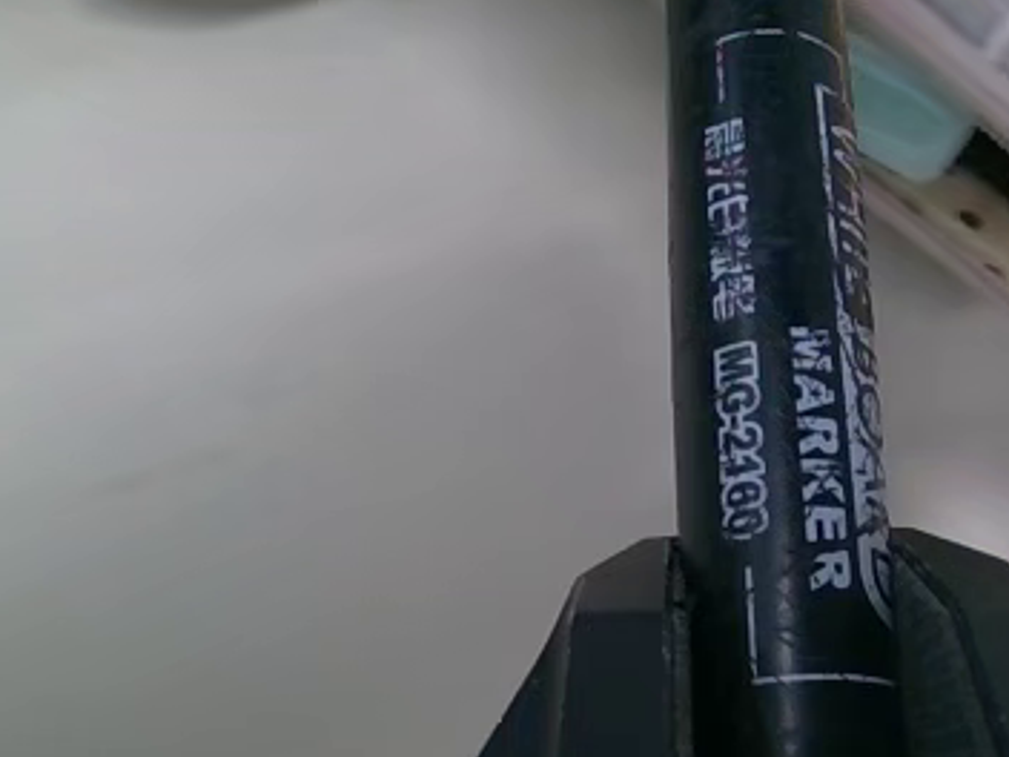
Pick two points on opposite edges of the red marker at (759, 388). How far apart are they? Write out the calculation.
Physical size ≈ 1.7 cm
Endpoints: (676, 393), (879, 382)
Size in pixels = √((879 − 676)² + (393 − 382)²) = 203 px
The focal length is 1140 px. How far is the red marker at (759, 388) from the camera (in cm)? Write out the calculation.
Depth = focal length × physical size / size in pixels = 1140 × 1.7 / 203 = 9.5 cm
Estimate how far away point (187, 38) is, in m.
0.190
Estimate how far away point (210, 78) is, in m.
0.188
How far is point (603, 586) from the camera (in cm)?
8.3
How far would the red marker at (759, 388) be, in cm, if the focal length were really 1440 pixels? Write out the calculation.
Depth = focal length × physical size / size in pixels = 1440 × 1.7 / 203 = 12.1 cm
